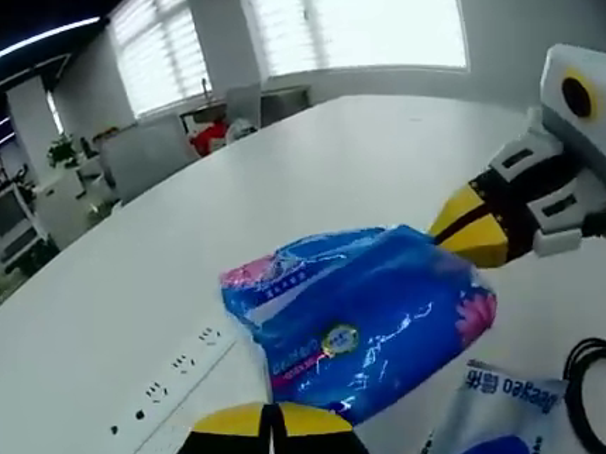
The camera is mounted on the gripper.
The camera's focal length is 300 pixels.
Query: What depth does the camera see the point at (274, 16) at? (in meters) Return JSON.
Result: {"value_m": 2.072}
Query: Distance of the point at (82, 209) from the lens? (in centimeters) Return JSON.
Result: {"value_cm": 228.1}
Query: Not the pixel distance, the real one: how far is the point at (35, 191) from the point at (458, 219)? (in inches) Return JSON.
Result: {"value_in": 113.5}
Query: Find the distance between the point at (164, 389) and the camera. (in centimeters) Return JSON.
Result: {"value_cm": 23.6}
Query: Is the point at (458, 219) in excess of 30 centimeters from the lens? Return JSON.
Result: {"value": false}
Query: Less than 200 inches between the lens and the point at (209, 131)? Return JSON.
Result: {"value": true}
